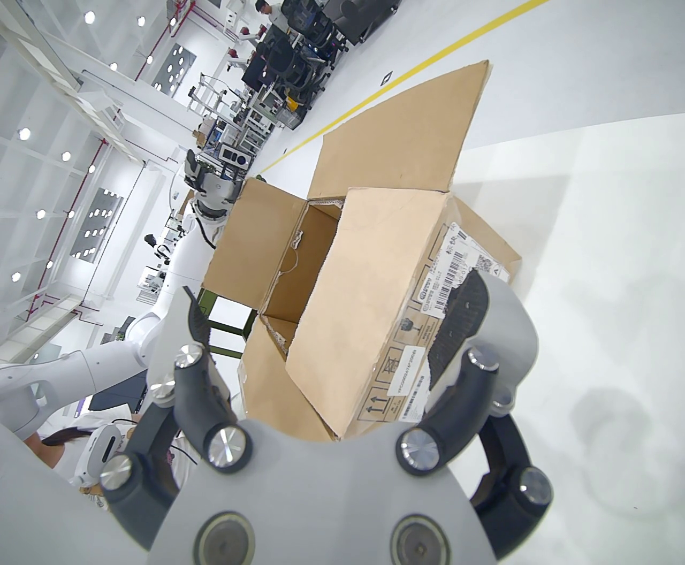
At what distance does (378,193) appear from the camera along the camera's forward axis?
268mm

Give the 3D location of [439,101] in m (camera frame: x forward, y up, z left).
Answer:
(0.231, 0.160, -0.098)

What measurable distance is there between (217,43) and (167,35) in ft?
3.420

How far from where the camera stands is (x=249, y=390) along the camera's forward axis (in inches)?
15.16

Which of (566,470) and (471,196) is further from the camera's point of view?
(471,196)

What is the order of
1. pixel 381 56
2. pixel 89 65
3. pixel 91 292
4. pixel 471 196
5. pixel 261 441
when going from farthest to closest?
pixel 91 292, pixel 89 65, pixel 381 56, pixel 471 196, pixel 261 441

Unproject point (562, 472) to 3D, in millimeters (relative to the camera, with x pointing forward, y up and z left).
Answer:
(201, -179, -202)

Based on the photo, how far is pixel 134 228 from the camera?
5.357m

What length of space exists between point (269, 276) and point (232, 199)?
0.163 m

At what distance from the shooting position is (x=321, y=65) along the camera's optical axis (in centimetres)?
313.2

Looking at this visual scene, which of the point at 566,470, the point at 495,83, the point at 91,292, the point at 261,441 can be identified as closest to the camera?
the point at 261,441

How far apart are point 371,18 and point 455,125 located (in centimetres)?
315.5

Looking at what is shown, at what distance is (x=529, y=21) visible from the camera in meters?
1.069

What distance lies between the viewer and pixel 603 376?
203 mm

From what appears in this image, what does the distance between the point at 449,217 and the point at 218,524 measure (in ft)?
0.743

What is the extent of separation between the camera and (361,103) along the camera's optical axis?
214.7cm

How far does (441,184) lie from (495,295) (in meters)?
0.161

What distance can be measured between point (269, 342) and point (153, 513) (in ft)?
1.140

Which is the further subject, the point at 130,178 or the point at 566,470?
the point at 130,178

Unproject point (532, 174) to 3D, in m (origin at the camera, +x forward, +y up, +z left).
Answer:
(0.313, 0.126, -0.255)

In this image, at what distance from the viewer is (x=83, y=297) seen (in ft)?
16.660

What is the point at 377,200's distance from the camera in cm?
26.6

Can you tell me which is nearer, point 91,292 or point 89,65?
point 89,65
